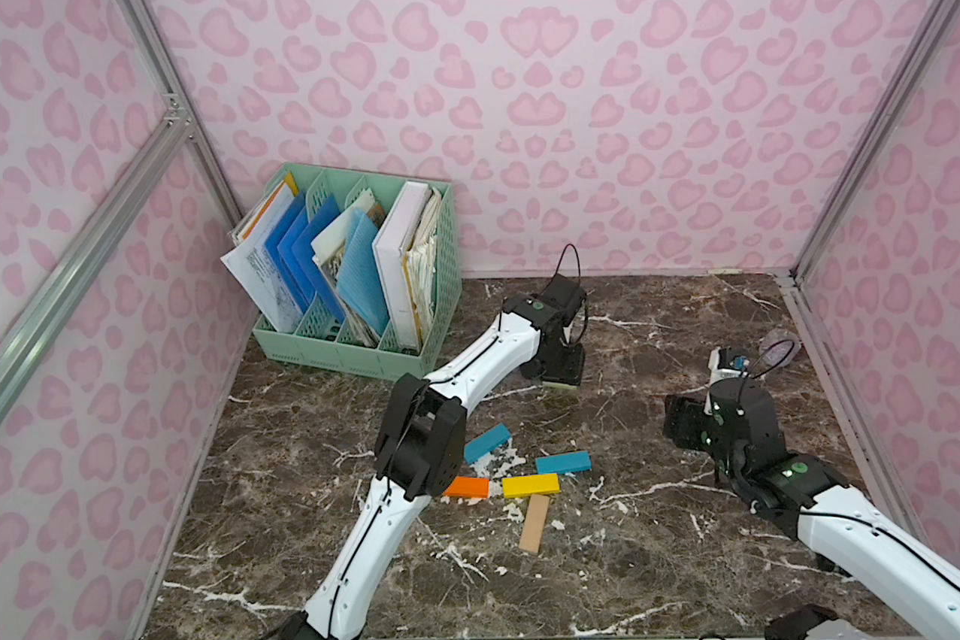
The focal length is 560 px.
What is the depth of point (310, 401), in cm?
104.0
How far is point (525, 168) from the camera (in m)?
1.077
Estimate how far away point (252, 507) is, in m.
0.911
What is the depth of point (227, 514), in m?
0.906
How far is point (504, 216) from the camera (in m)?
1.161
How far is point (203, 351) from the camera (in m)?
1.057
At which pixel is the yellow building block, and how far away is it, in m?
(546, 483), 0.916 m
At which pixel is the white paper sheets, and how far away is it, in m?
(246, 257), 0.938 m
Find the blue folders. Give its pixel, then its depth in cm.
(291, 244), 98.1 cm
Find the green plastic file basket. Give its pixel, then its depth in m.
(351, 271), 0.925 m
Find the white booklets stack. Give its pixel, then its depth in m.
(404, 238), 0.938 m
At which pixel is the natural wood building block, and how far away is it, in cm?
(532, 537), 87.0 cm
